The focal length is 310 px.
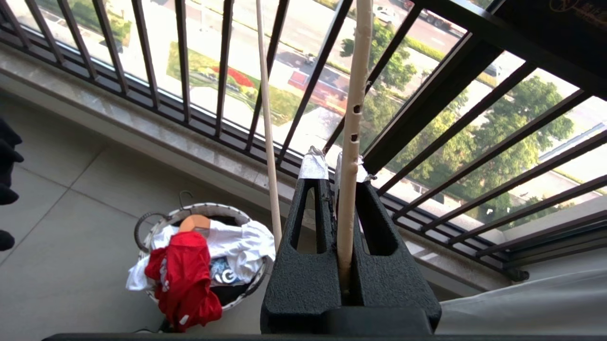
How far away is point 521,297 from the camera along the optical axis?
632 millimetres

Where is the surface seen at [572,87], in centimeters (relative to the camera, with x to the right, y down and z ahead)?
(53.6, -17.0, 61.8)

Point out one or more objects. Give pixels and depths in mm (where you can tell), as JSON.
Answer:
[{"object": "laundry basket", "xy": [208, 208], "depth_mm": 1041}, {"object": "red garment", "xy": [182, 279], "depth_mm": 842}, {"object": "wooden hanger", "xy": [194, 222]}]

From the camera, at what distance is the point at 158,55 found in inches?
37.82

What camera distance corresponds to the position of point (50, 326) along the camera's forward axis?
1051 mm

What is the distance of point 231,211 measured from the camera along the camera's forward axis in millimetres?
1058

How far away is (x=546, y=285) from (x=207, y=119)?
1098 millimetres

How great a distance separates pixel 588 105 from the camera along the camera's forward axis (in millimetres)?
631

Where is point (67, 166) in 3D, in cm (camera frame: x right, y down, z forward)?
(-100.0, -2.5, 128.0)

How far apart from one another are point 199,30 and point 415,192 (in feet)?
2.87

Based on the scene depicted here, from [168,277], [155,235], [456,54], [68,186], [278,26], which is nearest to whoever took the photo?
[456,54]

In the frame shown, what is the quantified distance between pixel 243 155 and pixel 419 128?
0.67 meters

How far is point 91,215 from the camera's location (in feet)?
4.03

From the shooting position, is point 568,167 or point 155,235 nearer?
point 568,167

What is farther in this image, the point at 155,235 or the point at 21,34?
the point at 21,34

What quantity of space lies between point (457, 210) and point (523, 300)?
18.85 inches

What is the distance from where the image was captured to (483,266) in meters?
1.26

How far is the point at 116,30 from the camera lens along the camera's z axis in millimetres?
929
